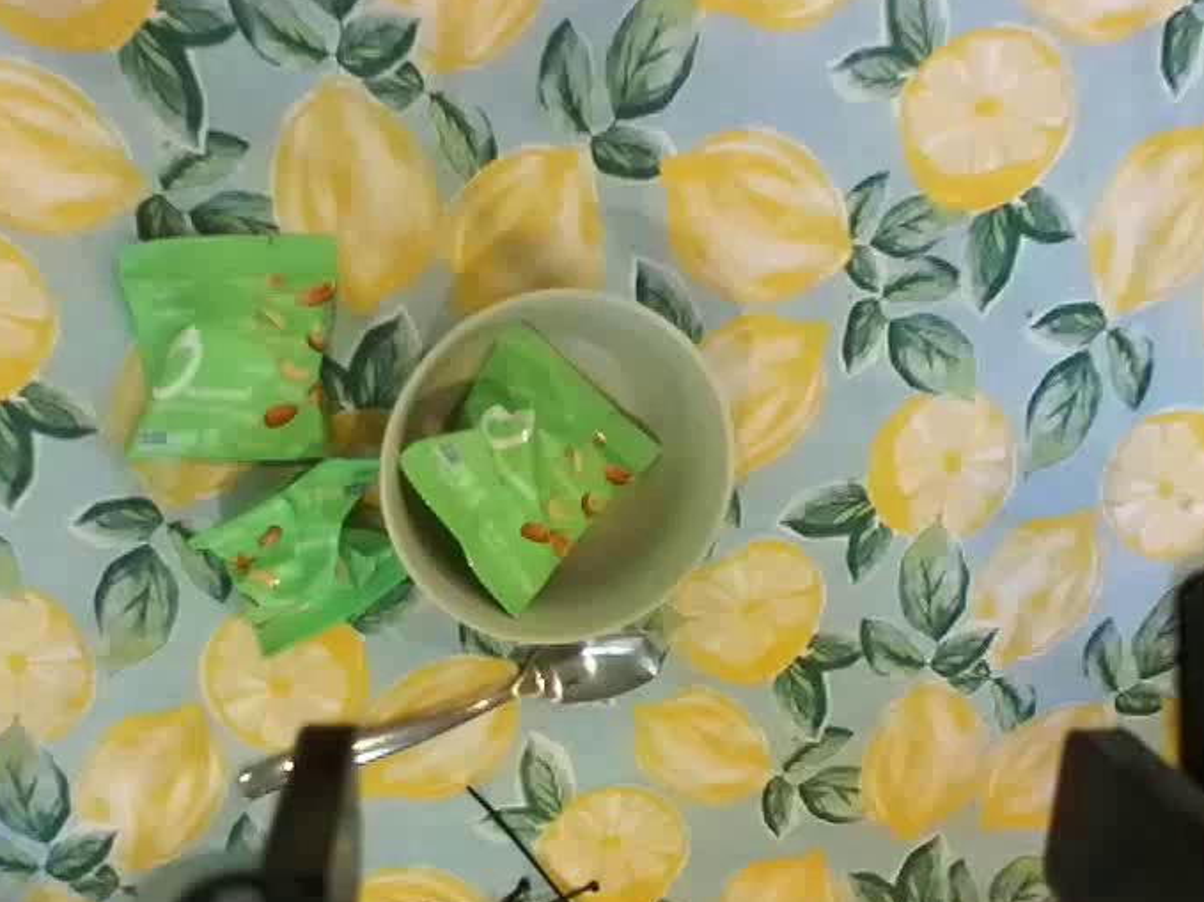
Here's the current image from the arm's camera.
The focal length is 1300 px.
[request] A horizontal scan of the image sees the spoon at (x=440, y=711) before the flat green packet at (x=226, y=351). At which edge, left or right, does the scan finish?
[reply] left
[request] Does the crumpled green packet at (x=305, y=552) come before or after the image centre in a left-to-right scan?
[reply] before
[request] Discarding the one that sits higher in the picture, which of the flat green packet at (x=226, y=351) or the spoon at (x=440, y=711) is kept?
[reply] the spoon
